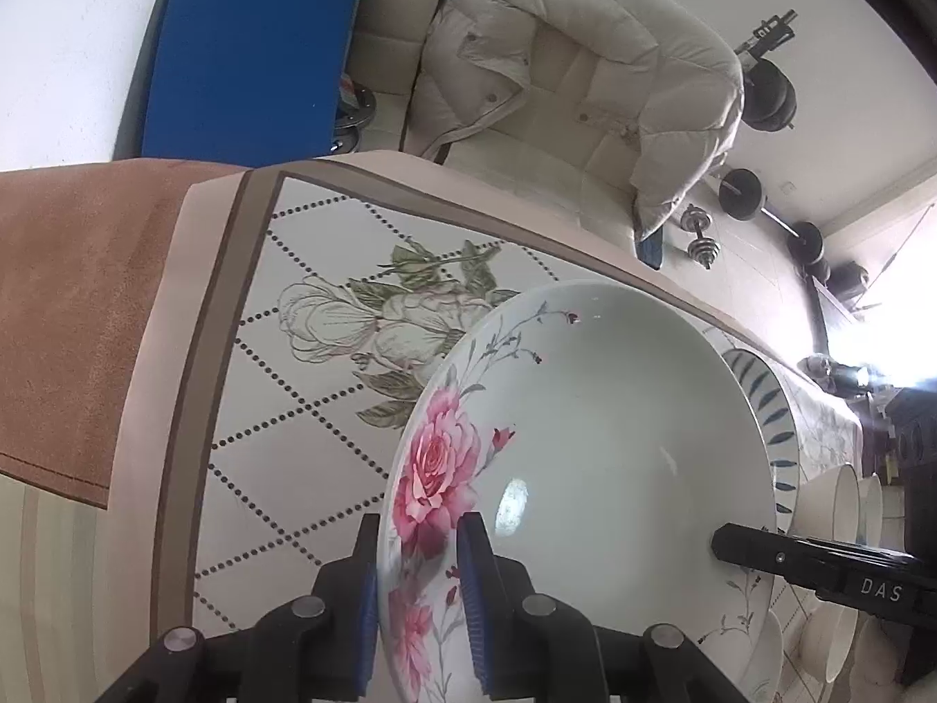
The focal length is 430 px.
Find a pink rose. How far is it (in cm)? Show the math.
Pixel: (433, 491)
Endpoints: (421, 552), (459, 407)
Size in the image = √((459 - 421)² + (552 - 407)²) = 150 px
Physical size ≈ 4.3 cm
Distance = focal length × physical size / size in the image = 430 × 4.3 / 150 = 12.3 cm
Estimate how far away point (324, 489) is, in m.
0.21
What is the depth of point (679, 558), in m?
0.16
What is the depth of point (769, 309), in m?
1.53
